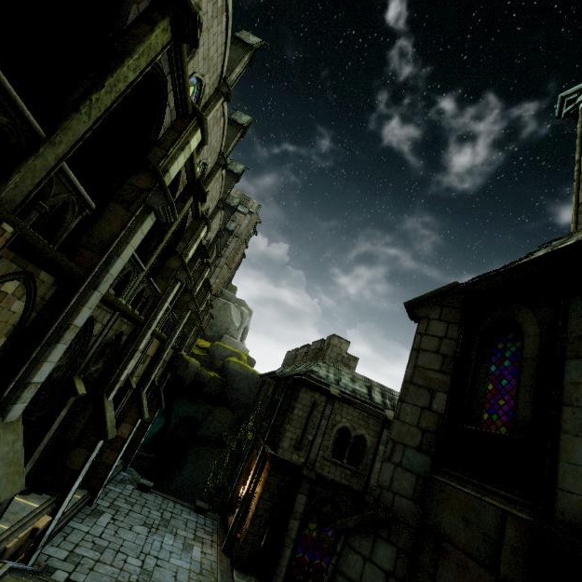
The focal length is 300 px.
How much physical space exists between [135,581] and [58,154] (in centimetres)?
1520

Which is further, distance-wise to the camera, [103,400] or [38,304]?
[103,400]

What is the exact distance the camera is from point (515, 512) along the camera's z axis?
11.2ft

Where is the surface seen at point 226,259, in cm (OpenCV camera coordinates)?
(-903, -443, 4203)

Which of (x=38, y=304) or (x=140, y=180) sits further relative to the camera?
(x=140, y=180)

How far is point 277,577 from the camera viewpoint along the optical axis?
45.7 feet

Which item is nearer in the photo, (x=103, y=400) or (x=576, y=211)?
(x=576, y=211)

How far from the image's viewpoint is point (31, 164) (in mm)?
4431

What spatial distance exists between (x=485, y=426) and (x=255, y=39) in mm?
22889

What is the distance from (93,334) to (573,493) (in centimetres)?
1064

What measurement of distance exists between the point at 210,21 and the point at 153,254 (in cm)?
1098

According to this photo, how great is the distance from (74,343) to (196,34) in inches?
324

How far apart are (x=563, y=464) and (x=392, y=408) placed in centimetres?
1673

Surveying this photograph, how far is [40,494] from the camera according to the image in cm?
1000

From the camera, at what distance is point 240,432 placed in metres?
25.0

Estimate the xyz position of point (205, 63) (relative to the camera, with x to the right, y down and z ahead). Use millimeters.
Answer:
(-4095, -10866, 14258)

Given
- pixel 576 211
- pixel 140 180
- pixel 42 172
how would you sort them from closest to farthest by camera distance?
pixel 42 172 → pixel 576 211 → pixel 140 180

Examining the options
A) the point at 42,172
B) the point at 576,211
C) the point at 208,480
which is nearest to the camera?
the point at 42,172

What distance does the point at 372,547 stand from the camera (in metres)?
4.67

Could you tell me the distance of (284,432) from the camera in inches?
650

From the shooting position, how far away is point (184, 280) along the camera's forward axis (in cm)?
1345

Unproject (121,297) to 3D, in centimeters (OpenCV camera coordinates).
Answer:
(-539, 21, 953)

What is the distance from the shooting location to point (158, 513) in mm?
17159
